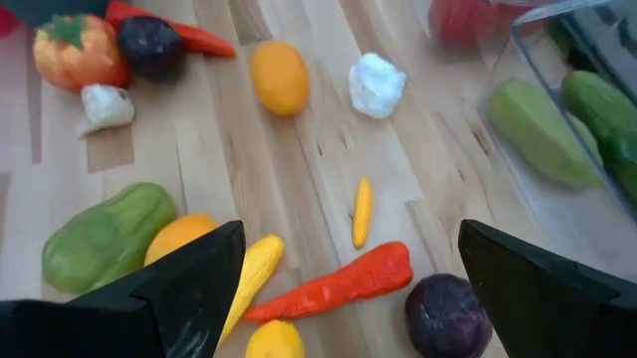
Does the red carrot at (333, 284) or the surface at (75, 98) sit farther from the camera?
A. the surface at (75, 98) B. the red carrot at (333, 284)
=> A
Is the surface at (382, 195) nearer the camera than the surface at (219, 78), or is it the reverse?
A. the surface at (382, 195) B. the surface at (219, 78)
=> A
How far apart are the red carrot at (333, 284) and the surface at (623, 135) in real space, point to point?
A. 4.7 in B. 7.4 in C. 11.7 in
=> C
